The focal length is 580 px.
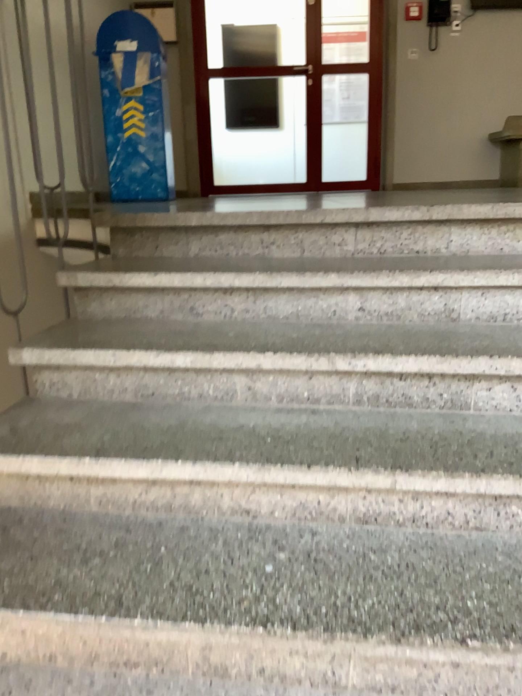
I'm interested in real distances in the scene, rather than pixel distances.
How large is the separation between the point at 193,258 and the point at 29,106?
1.65 m

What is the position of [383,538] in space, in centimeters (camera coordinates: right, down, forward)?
(27, 43, 126)

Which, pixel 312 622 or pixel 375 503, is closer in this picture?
pixel 312 622

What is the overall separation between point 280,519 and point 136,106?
2.95m

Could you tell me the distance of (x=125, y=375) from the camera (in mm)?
1639

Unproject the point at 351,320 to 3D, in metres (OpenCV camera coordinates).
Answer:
(0.27, -0.06, 1.73)

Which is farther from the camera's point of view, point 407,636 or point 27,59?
point 27,59

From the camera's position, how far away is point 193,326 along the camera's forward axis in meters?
1.79

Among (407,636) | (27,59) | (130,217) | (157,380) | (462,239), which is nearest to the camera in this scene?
(407,636)

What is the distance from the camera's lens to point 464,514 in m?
1.27

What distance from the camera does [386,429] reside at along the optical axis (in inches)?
56.3

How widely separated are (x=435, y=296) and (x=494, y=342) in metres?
0.24

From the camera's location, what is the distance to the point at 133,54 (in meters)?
3.44

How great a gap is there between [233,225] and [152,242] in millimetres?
302

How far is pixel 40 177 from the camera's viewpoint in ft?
9.84

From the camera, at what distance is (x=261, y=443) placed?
1389mm

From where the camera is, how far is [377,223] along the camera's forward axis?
78.1 inches

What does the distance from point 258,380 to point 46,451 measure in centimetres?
56

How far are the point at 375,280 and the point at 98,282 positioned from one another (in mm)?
899

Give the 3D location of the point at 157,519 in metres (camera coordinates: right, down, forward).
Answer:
(-0.24, 0.42, 1.36)

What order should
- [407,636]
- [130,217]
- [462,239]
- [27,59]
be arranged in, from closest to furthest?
[407,636] → [462,239] → [130,217] → [27,59]

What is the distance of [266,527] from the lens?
4.33 feet

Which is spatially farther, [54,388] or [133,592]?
[54,388]
